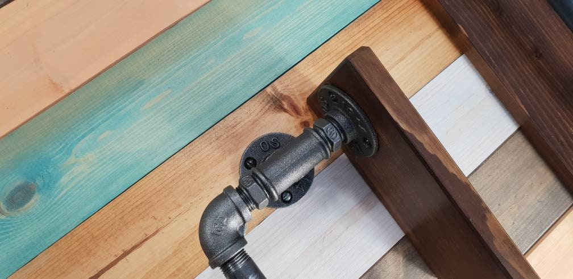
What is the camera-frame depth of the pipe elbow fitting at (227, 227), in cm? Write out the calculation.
Edges: (224, 188), (224, 262)
True size parallel to the image plane ≈ 9.3 cm
Size in pixels = 262 - 188 = 74 px
Focal length ≈ 470 px
Distance from the camera = focal length × true size / size in pixels = 470 × 9.3 / 74 = 59.1 cm
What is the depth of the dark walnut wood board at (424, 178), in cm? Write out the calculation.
Edges: (344, 58), (508, 278)
True size parallel to the image plane ≈ 33.0 cm
Size in pixels = √((508 - 344)² + (278 - 58)²) = 274 px
Distance from the camera = focal length × true size / size in pixels = 470 × 33.0 / 274 = 56.6 cm
